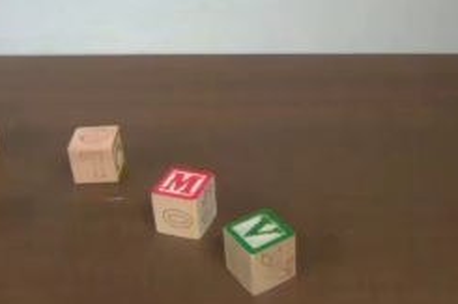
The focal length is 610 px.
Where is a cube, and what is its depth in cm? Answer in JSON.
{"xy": [184, 202], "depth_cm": 36.5}
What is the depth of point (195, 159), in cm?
46.0
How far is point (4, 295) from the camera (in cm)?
33.7
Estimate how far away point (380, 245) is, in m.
0.371
